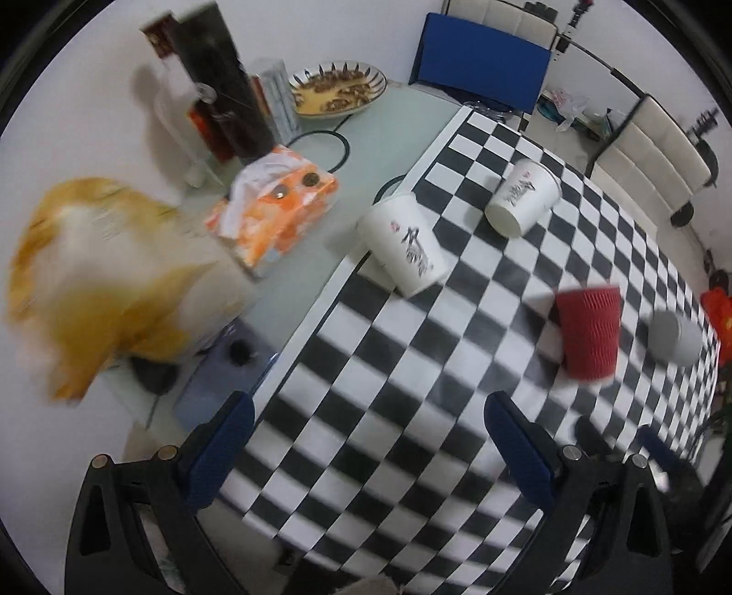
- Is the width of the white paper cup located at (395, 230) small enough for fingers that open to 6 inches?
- yes
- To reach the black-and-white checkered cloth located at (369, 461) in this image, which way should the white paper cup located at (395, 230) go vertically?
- down
